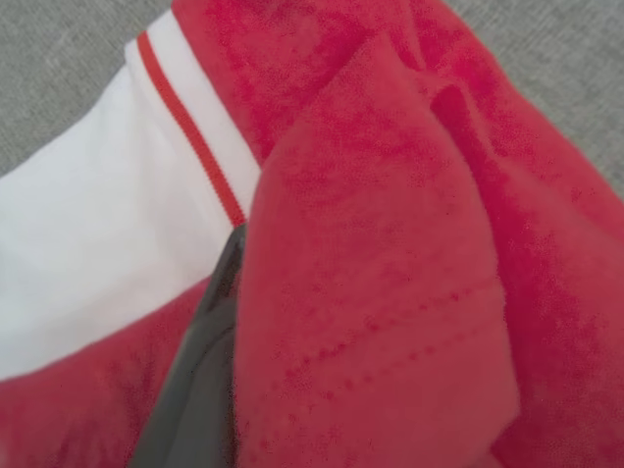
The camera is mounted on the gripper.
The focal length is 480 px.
farther object (the surface at (216, 342) | the white sleeve at (74, 245)): The white sleeve at (74, 245)
the surface at (521, 197) range from camera: 9.3 centimetres
more remote of the surface at (198, 113) and the surface at (44, 94): The surface at (44, 94)
the surface at (54, 303) depth from viewpoint: 11.4 centimetres
